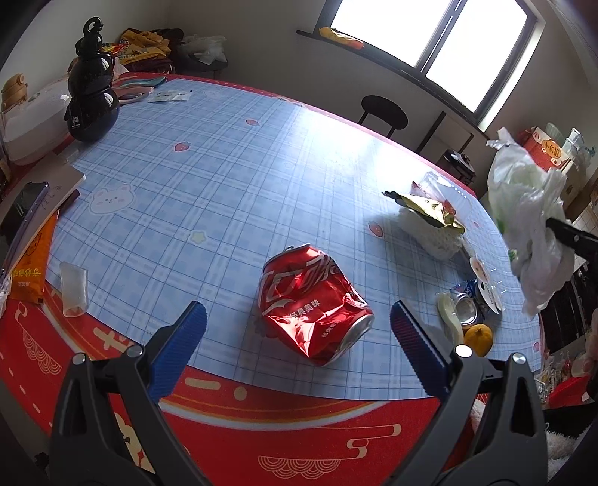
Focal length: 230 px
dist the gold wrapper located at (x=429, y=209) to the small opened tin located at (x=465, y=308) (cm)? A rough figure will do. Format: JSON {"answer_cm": 16}
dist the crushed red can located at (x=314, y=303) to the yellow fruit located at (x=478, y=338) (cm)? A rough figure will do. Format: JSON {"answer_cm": 23}
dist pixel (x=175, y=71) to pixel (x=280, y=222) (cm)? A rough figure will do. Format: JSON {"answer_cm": 98}
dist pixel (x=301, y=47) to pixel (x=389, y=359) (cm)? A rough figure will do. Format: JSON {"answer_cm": 135}
